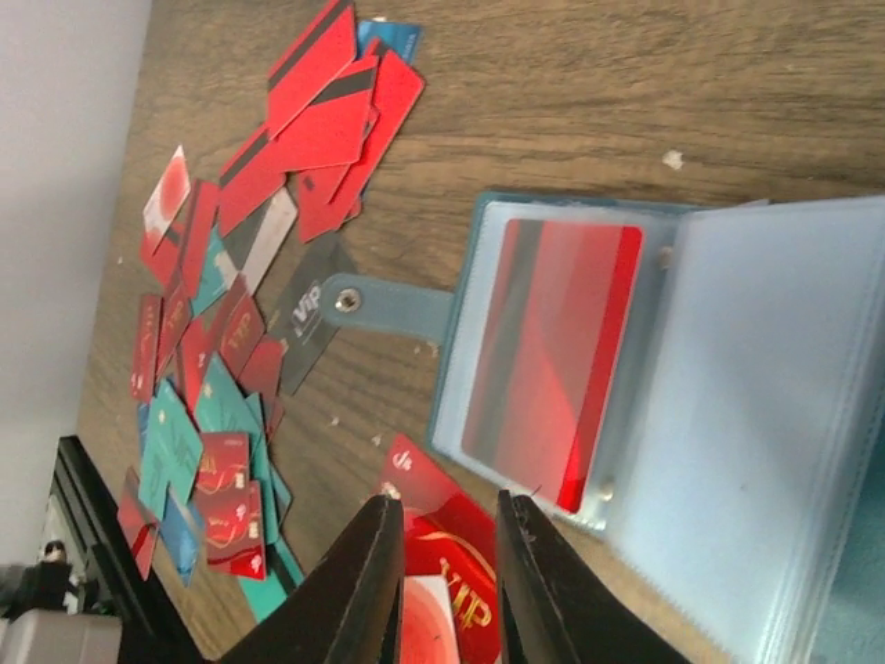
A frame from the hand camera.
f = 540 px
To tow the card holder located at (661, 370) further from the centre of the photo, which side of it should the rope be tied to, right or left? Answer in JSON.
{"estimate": "right"}
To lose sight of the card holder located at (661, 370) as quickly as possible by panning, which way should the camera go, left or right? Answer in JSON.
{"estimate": "left"}
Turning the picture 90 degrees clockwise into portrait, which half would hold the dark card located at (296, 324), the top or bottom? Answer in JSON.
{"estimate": "top"}
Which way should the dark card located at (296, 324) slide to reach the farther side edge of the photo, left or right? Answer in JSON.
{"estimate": "right"}
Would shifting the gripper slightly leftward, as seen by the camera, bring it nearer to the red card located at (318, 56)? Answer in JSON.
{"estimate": "yes"}
